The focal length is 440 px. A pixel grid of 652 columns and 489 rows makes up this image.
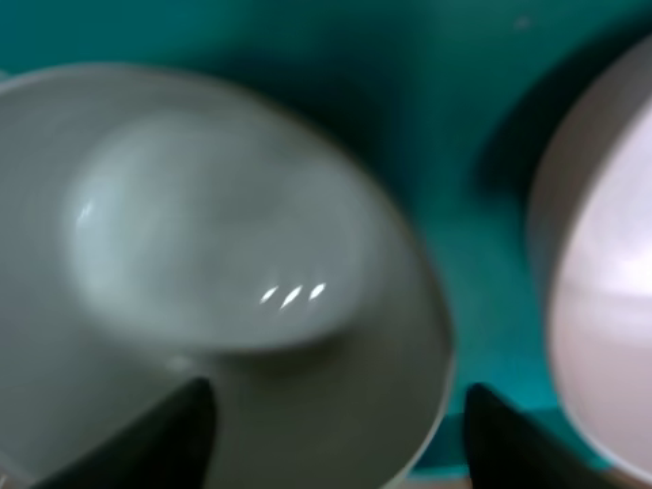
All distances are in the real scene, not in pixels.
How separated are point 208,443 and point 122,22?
0.332 ft

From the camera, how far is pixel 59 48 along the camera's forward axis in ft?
0.373

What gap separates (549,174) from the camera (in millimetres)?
108

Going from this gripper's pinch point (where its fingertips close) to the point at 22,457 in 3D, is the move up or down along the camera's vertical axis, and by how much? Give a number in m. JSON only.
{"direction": "down", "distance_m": 0.019}

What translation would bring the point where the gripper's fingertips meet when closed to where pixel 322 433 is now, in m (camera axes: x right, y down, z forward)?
(-0.003, 0.021, 0.033)

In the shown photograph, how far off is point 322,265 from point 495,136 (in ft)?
0.193

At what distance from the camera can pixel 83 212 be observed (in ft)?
0.387

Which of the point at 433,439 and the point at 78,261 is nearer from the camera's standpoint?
the point at 78,261

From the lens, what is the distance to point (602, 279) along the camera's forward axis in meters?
0.119

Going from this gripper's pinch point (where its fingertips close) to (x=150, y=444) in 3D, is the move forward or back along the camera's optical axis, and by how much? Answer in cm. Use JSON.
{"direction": "back", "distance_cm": 3.0}

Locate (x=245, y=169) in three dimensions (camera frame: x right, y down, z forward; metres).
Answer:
(-0.021, -0.020, 0.118)

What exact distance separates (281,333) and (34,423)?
6.8 cm

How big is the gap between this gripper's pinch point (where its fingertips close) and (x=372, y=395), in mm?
32

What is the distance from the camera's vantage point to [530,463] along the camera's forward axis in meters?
0.062

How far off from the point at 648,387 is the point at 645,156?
62 millimetres

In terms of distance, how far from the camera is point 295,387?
0.139 metres

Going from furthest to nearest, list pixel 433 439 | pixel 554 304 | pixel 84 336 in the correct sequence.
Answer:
pixel 433 439
pixel 84 336
pixel 554 304

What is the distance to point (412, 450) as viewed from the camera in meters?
0.108

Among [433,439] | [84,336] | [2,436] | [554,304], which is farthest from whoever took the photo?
[433,439]

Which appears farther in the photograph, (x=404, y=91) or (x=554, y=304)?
(x=404, y=91)

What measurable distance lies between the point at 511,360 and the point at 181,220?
4.44 inches

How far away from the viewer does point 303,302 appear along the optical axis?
13.4cm

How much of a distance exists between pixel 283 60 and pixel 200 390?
80 millimetres

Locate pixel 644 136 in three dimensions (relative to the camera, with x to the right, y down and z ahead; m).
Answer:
(0.076, -0.026, 0.101)

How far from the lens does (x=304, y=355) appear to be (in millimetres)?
139

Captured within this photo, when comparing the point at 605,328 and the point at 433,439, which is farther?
the point at 433,439

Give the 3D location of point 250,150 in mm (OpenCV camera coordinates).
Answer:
(-19, -24, 115)
